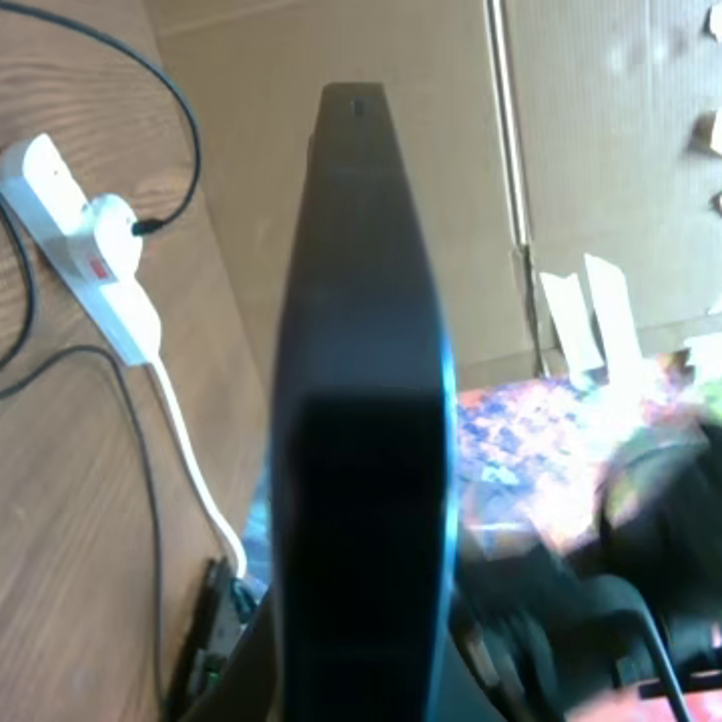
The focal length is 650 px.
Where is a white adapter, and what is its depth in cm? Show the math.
Pixel: (81, 229)
Opposite edges: (58, 270), (133, 216)
Apparent size = sqrt((133 - 58)**2 + (270 - 216)**2) = 92 px
Actual size ~ 6.8 cm
Depth = focal length * actual size / apparent size = 650 * 6.8 / 92 = 48.0 cm
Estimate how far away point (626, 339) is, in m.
1.009
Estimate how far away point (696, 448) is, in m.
0.215
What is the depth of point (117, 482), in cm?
52.0
